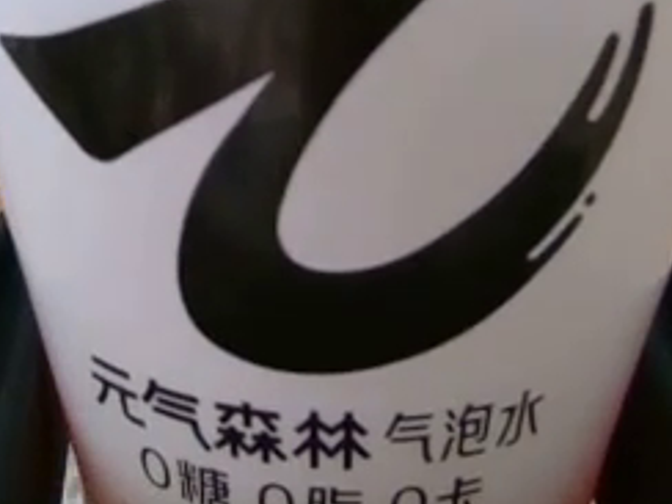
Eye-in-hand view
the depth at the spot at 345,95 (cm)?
6

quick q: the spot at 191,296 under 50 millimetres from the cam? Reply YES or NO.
NO.

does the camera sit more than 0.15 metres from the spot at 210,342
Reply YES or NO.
NO.

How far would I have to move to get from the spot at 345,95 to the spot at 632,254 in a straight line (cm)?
3

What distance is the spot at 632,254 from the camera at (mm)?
76

